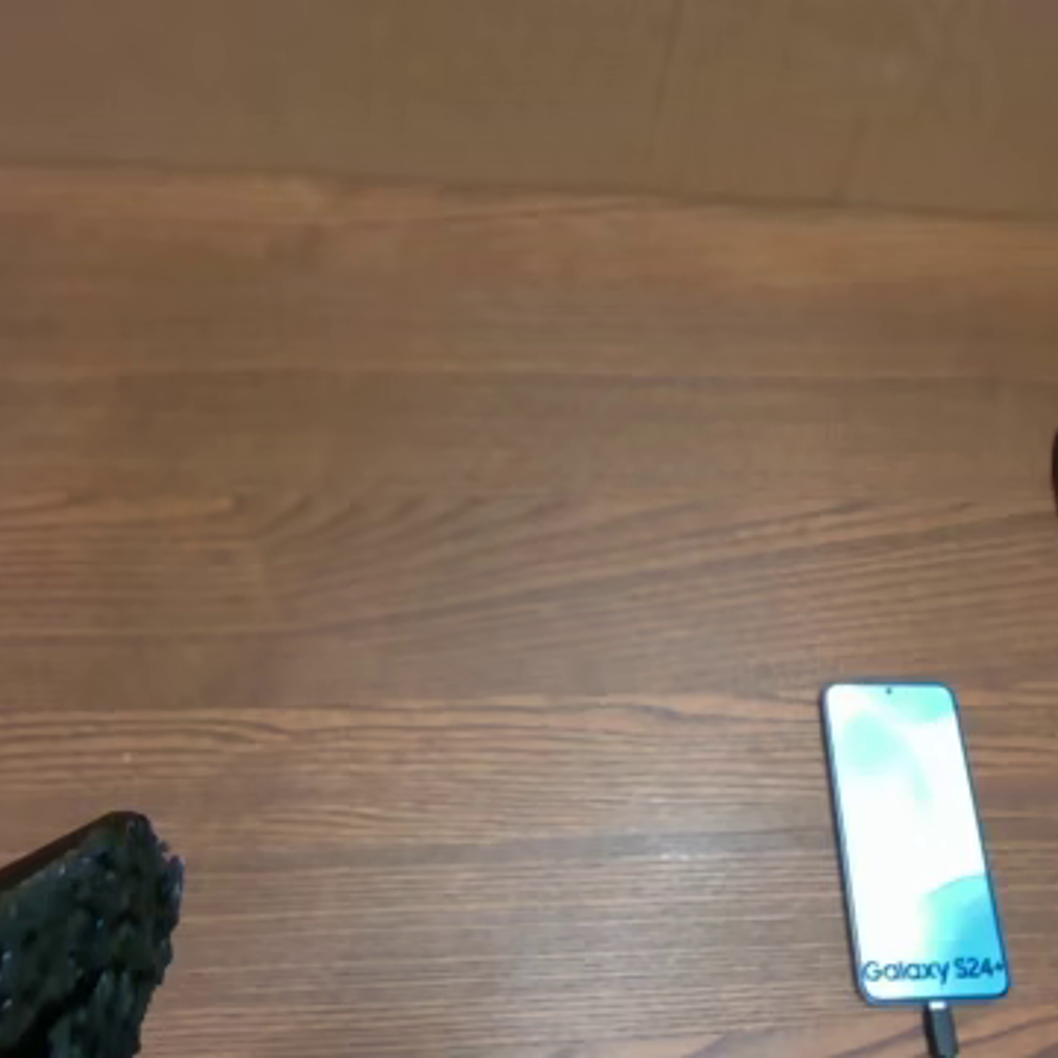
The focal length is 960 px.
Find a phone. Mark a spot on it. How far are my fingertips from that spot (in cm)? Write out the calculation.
Where the fingertips would meet: pixel (624, 868), depth ≈ 9.5 cm
Phone: pixel (915, 871), depth ≈ 48.2 cm
Forward = object depth − fingertip depth = 48.2 − 9.5 = 38.7 cm
Right of the fingertips ≈ 14.3 cm
Down from the fingertips ≈ 13.9 cm
Straight-line distance = √(forward² + right² + down²) = √(38.7² + 14.3² + 13.9²) = 43.5 cm
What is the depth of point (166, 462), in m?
0.54
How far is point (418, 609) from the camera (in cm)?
51.6
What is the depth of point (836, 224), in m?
0.70
